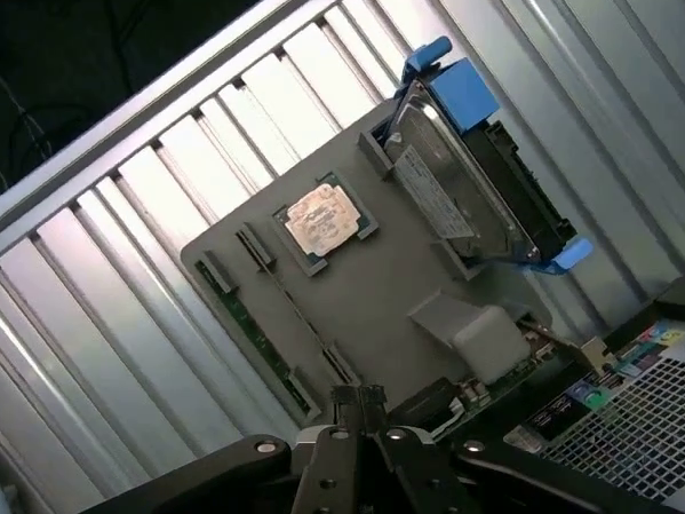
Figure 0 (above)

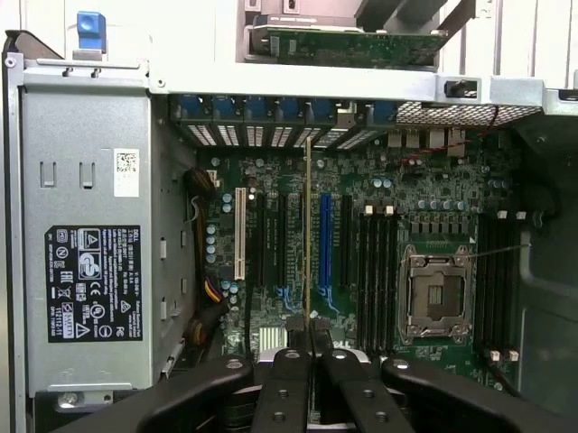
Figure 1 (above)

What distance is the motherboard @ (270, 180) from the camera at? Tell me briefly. Maybe 0.344 meters.
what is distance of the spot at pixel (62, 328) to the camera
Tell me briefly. Looks like 0.192 meters.
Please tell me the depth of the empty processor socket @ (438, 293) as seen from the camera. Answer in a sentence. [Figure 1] I'd estimate 0.360 meters.
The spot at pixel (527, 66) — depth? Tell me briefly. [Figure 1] Around 0.381 meters.
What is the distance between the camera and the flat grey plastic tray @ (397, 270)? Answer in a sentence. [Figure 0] It's 0.345 meters away.
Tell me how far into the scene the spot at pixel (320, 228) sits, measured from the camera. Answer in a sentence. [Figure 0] The spot at pixel (320, 228) sits about 0.330 meters away.
